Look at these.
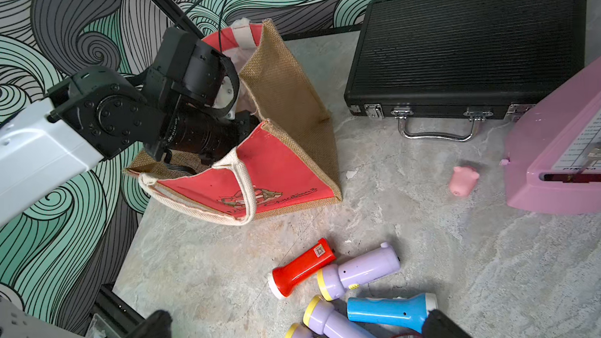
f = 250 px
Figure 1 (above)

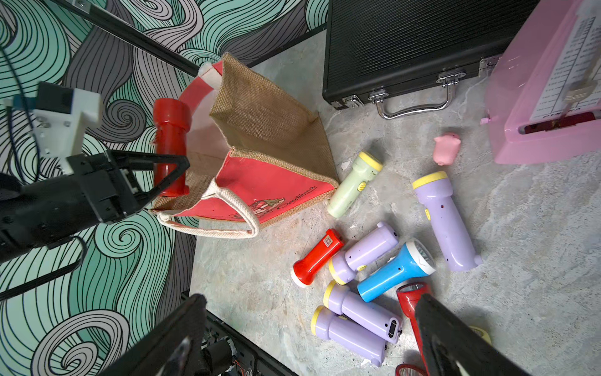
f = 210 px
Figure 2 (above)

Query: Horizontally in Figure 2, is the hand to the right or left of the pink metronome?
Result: Left.
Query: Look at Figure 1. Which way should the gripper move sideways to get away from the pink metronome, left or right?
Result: Left.
